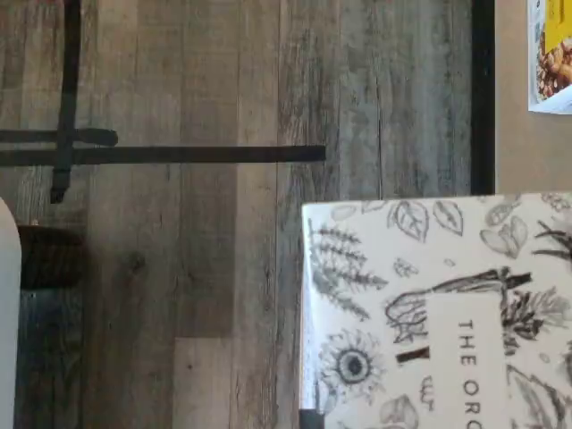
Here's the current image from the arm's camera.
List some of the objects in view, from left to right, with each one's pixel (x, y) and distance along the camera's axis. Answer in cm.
black wheel: [51, 258]; 46.7 cm
black tape: [73, 146]; 61.9 cm
nut snack box: [550, 21]; 50.9 cm

